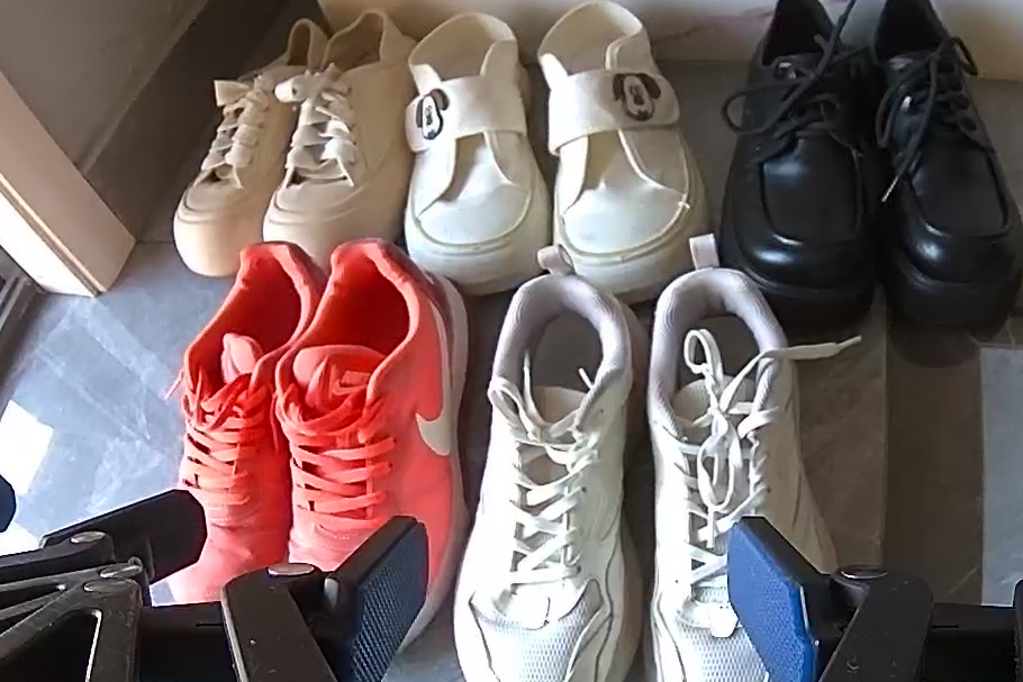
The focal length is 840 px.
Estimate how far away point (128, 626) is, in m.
0.075
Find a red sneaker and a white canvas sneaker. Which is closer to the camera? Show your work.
Red sneaker: at (369, 384), depth ≈ 42.9 cm
White canvas sneaker: at (219, 212), depth ≈ 59.4 cm
Comparison: 42.9 < 59.4
Answer: red sneaker
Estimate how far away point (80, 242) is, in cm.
61.9
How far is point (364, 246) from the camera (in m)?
0.476
